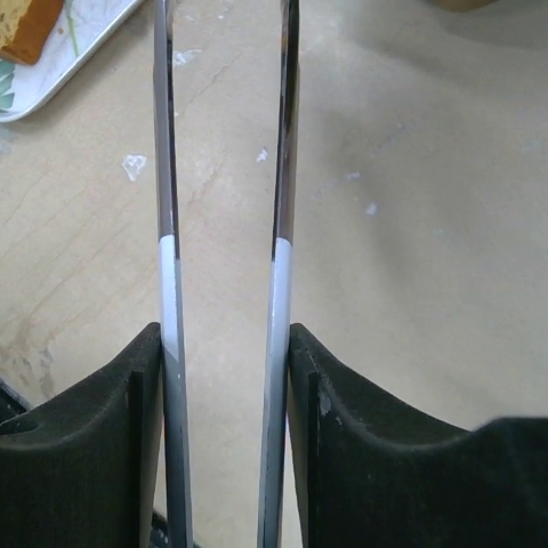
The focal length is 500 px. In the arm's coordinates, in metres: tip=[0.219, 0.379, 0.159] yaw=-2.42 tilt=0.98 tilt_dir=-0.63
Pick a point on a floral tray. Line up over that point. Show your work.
Floral tray: at (2, 88)
Spot straight below the gripper: (307, 318)
Gap right in the picture ≈ -0.209 m
Gap up in the picture ≈ 0.160 m
Picture right, in the arm's axes = (cos(yaw), sin(yaw)) = (cos(-2.42), sin(-2.42)) = (-0.751, -0.661)
Picture up, in the arm's axes = (-sin(yaw), cos(yaw)) = (0.661, -0.751)
Move = gap right × picture right + gap up × picture up = -0.209 × (-0.751, -0.661) + 0.160 × (0.661, -0.751) = (0.263, 0.018) m
New position = tip + move = (0.219, 0.379) + (0.263, 0.018) = (0.482, 0.397) m
Length of the move = √(0.263² + 0.018²) = 0.264 m
Lined up before the move (within 0.02 m)? 0.264 ≥ 0.02, so no
